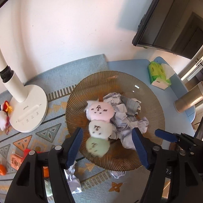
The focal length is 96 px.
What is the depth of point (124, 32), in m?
0.28
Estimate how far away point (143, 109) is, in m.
0.30
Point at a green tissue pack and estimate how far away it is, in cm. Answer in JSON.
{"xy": [159, 73], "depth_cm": 38.1}
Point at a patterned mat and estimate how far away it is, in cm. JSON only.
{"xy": [48, 136], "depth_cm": 21.6}
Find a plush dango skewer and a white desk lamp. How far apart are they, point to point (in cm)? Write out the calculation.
Plush dango skewer: pixel (100, 123), depth: about 18.9 cm
White desk lamp: pixel (29, 109), depth: about 21.3 cm
Gap in the image plane: about 21.3 cm
Depth gap = 21.3 - 18.9 = 2.4 cm
Distance = sqrt(gap in the image plane^2 + depth gap^2) = sqrt(21.3^2 + 2.4^2) = 21.4 cm
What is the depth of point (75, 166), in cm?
19.9
